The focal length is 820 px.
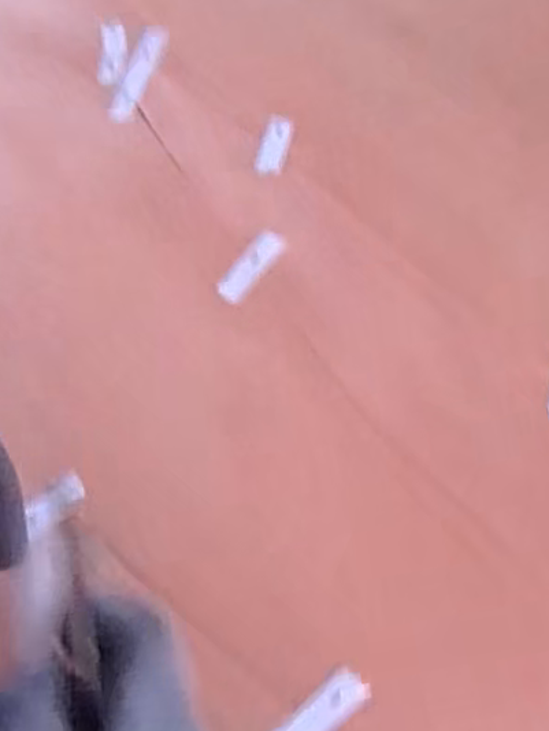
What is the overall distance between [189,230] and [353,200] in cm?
9.3

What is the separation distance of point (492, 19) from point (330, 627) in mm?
357

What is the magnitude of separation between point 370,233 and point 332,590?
0.598ft

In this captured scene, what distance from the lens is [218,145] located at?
1.527ft

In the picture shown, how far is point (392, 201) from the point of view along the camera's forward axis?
1.456 feet

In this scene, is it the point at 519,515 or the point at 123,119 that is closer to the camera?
the point at 519,515

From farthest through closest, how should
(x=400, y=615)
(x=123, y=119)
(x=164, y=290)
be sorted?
(x=123, y=119), (x=164, y=290), (x=400, y=615)

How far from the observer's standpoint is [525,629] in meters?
0.38

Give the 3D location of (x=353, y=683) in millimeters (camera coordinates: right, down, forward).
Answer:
(36, 136, 373)

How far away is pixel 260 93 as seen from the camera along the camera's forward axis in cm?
47.7

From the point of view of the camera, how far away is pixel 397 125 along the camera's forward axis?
462 millimetres

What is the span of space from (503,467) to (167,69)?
306 mm

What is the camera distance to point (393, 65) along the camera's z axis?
47.9 centimetres

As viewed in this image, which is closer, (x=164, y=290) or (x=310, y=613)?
(x=310, y=613)

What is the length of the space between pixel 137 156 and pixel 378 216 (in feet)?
0.48

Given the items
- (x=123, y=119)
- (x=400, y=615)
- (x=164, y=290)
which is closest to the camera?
(x=400, y=615)

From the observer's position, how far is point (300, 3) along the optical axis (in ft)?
1.65

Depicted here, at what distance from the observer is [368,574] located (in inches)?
15.74

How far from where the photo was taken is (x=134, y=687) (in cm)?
26.4

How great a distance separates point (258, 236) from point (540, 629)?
0.24 metres

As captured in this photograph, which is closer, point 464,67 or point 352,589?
point 352,589

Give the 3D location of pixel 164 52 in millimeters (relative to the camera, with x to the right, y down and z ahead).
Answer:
(-68, -195, 494)

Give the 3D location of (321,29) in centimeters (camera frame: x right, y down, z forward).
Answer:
(2.9, -21.2, 49.1)
